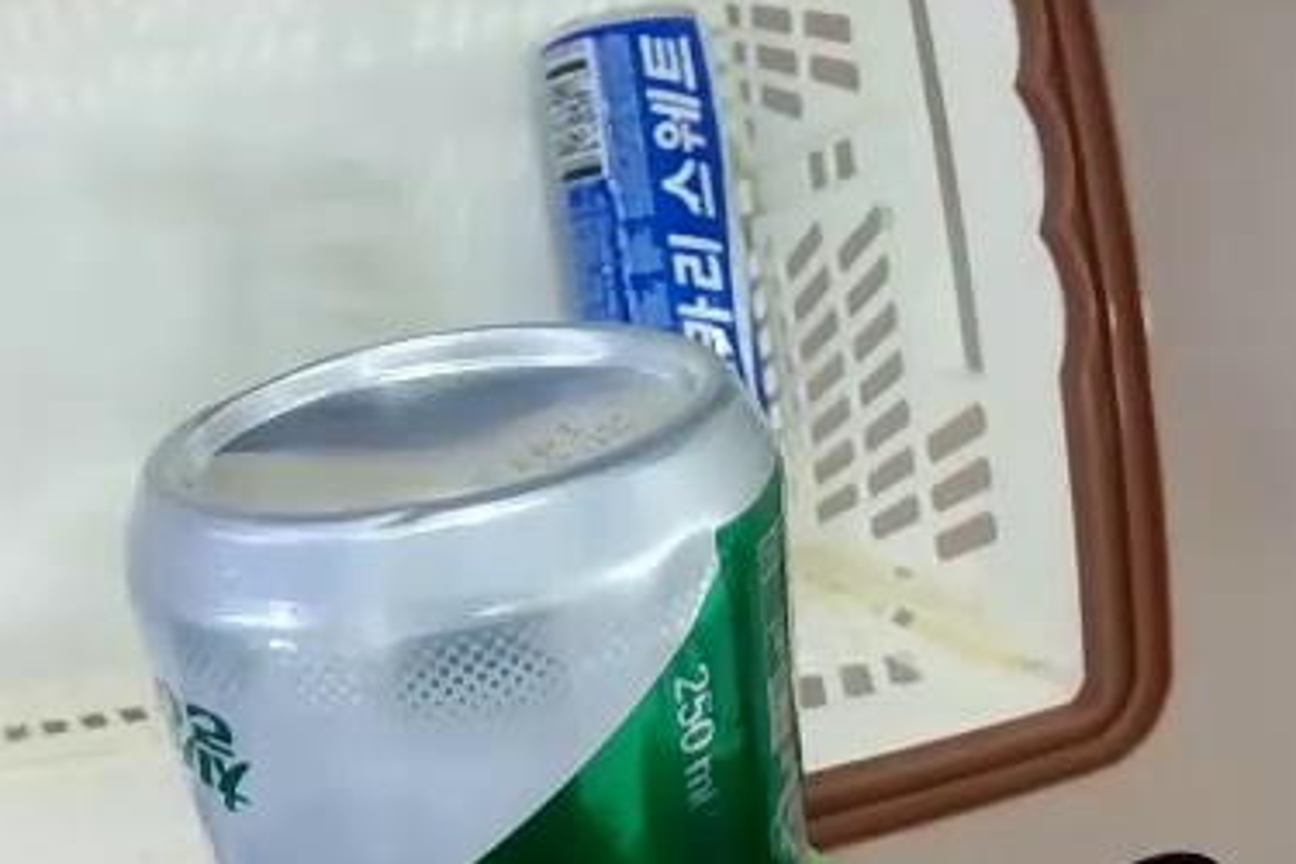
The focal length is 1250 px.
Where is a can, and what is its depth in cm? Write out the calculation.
Pixel: (623, 81)
Endpoints: (562, 229), (729, 201)
Span in the image = sqrt((729 - 562)^2 + (229 - 201)^2) = 169 px
Physical span: about 4.9 cm
Depth = focal length * physical span / span in the image = 1250 * 4.9 / 169 = 36.2 cm
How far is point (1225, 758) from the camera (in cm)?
45.3
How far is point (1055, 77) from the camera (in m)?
0.20
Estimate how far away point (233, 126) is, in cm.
37.6
